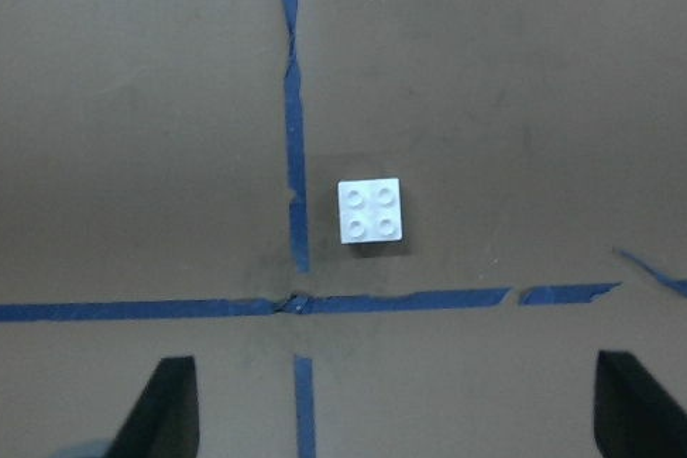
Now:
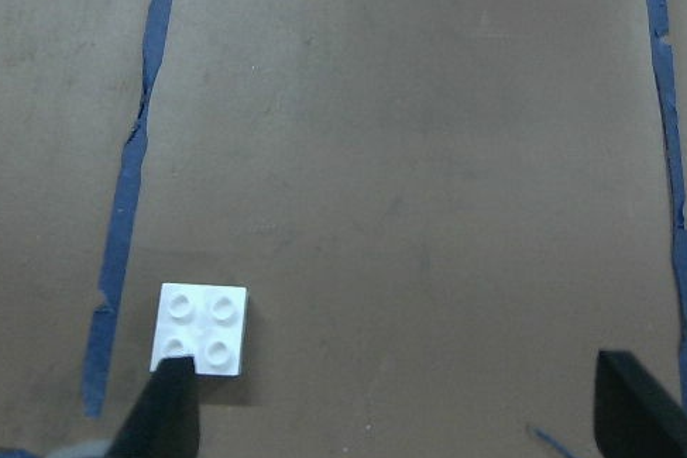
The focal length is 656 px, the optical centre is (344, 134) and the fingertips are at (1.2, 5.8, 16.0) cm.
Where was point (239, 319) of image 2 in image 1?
[396, 201]
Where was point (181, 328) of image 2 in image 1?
[357, 212]
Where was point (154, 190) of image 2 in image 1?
[313, 111]
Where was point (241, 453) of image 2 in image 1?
[409, 285]
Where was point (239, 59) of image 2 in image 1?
out of view
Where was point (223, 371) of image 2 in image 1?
[391, 237]
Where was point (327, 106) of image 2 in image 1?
[437, 23]
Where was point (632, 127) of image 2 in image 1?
out of view
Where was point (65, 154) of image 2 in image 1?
[242, 92]
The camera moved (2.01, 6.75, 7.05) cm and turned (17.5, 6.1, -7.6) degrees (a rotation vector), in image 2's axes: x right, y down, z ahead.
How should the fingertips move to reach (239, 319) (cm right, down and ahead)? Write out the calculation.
In image 1: (396, 201)
Lens distortion: small
With the camera's turn undone = (396, 201) rotated by (-17.5, -6.1, 7.6) degrees = (303, 418)
Parallax in y = 418 − 319 = 99 px
Pixels from centre = 418 − 134 = 284 px
Depth = (focal length × move down − pixels from centre × move ahead) ÷ parallax = (656 × 6.75 − 284 × 7.05) ÷ 99 = (4428 − 2002.2) ÷ 99 = 2425.8 ÷ 99 = 24.5 cm
Right of the camera = (x − centre x) × depth ÷ focal length = (239 − 344) × 24.5 ÷ 656 = -3.9 cm
Down from the camera = (y − centre y) × depth ÷ focal length = (319 − 134) × 24.5 ÷ 656 = 6.9 cm
From the fingertips = (right, down, depth) − fingertips = (-3.9, 6.9, 24.5) − (1.2, 5.8, 16.0) = (-5.1, 1.1, 8.5) cm
Between the fingers? no
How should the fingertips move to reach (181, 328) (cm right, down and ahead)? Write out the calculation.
In image 1: (357, 212)
Lens distortion: small
With the camera's turn undone = (357, 212) rotated by (-17.5, -6.1, 7.6) degrees = (259, 427)
Parallax in y = 427 − 328 = 99 px
Pixels from centre = 427 − 134 = 293 px
Depth = (focal length × move down − pixels from centre × move ahead) ÷ parallax = (656 × 6.75 − 293 × 7.05) ÷ 99 = (4428 − 2065.65) ÷ 99 = 2362.35 ÷ 99 = 23.9 cm
Right of the camera = (x − centre x) × depth ÷ focal length = (181 − 344) × 23.9 ÷ 656 = -5.9 cm
Down from the camera = (y − centre y) × depth ÷ focal length = (328 − 134) × 23.9 ÷ 656 = 7.1 cm
From the fingertips = (right, down, depth) − fingertips = (-5.9, 7.1, 23.9) − (1.2, 5.8, 16.0) = (-7.1, 1.3, 7.9) cm
Between the fingers? no
